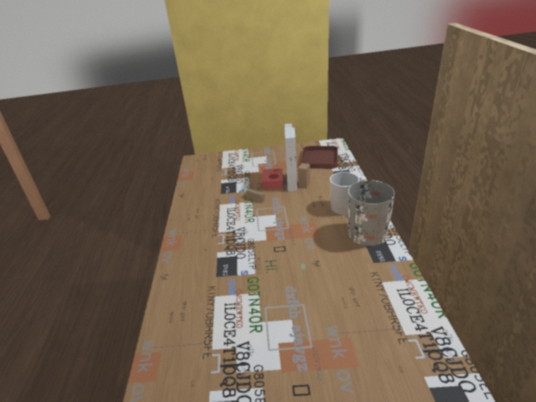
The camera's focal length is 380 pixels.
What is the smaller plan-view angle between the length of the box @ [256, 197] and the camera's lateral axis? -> 34 degrees
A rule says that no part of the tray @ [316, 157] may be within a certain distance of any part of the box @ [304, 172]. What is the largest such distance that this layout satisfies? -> 72 mm
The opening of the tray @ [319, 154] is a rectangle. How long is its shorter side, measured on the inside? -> 96 mm
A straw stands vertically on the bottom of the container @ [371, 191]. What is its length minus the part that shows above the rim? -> 102 mm
